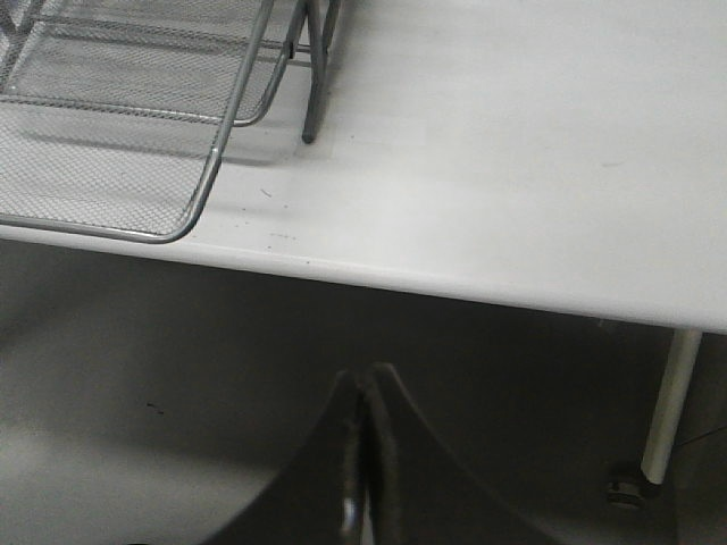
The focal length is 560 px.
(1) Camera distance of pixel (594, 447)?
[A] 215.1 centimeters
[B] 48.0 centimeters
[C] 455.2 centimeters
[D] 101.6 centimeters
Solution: [D] 101.6 centimeters
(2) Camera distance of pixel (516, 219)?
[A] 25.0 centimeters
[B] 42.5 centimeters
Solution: [B] 42.5 centimeters
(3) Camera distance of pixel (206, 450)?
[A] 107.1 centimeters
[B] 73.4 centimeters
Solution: [A] 107.1 centimeters
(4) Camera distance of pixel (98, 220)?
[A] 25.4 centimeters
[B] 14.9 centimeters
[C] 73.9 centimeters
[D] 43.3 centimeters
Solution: [D] 43.3 centimeters
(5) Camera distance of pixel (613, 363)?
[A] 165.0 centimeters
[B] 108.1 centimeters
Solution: [B] 108.1 centimeters
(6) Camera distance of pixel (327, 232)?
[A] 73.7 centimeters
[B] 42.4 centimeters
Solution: [B] 42.4 centimeters
